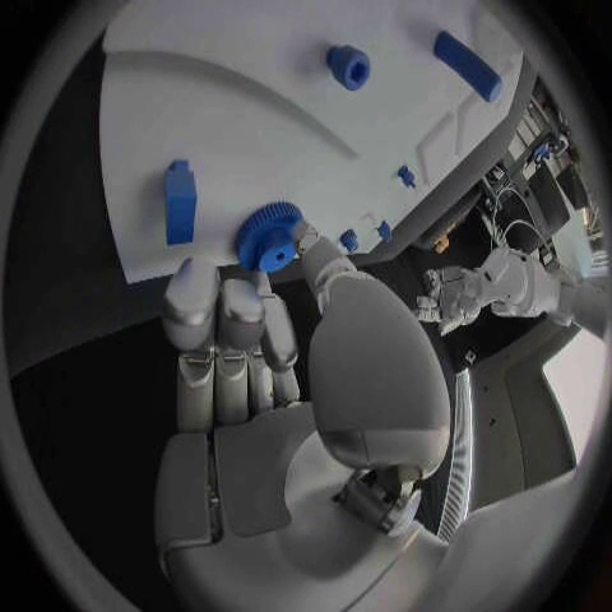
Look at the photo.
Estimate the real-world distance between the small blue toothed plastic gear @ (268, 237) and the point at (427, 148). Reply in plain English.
The small blue toothed plastic gear @ (268, 237) and the point at (427, 148) are 0.177 m apart.
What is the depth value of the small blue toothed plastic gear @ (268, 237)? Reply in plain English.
The small blue toothed plastic gear @ (268, 237) is at a depth of 0.119 m.
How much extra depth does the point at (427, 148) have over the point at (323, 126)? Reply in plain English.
Behind the point at (323, 126), at a greater camera distance, sits the point at (427, 148), by 0.040 m.
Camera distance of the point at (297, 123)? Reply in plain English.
From the viewpoint of this photo, the point at (297, 123) is 0.071 m away.
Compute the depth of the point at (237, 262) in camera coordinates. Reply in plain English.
Seen from the camera, the point at (237, 262) lies at a depth of 0.149 m.
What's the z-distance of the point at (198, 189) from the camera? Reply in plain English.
The camera is separated from the point at (198, 189) by 0.074 m.
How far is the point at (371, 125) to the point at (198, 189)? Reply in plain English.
Straight-line distance, the point at (371, 125) to the point at (198, 189): 0.114 m.
